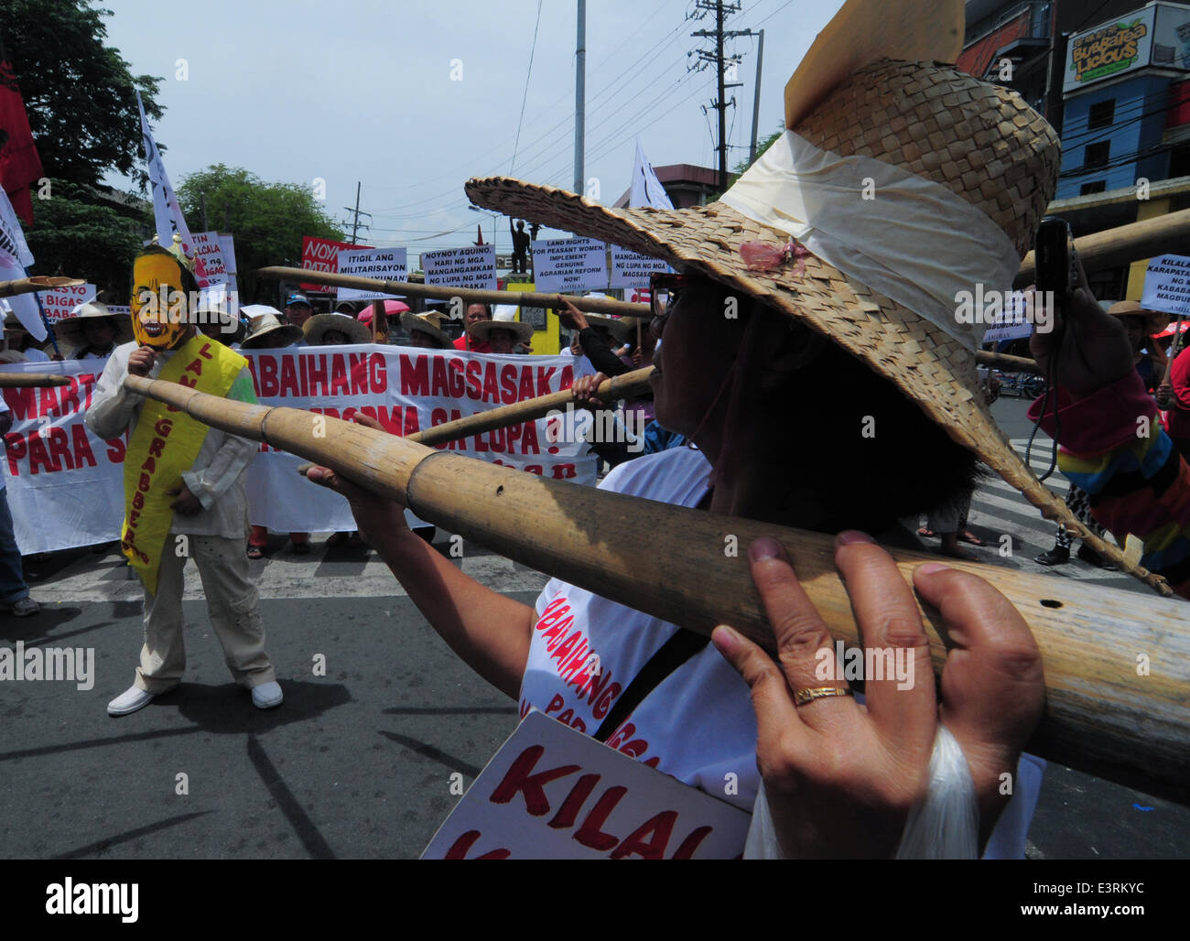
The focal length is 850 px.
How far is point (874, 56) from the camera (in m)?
1.15
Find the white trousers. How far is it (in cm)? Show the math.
Pixel: (221, 611)
Edges: (175, 686), (217, 536)
Size in pixels = sqrt((217 - 175)^2 + (686 - 536)^2) = 156 px
Real size: about 53.4 cm
Depth = focal length * real size / size in pixels = 850 * 53.4 / 156 = 291.0 cm
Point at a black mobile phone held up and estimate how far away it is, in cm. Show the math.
Pixel: (1055, 257)
Edges: (1052, 215), (1059, 300)
Size in pixels = sqrt((1059 - 1052)^2 + (300 - 215)^2) = 85 px
Real size: about 13.2 cm
Depth = focal length * real size / size in pixels = 850 * 13.2 / 85 = 132.0 cm
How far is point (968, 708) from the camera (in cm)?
85.9
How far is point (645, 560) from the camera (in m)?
1.00
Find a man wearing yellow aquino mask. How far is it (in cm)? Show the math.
Pixel: (183, 485)
Edges: (155, 246), (258, 707)
Size in pixels = sqrt((258 - 155)^2 + (707 - 246)^2) = 472 px
Real size: about 160.0 cm
Depth = focal length * real size / size in pixels = 850 * 160.0 / 472 = 288.1 cm
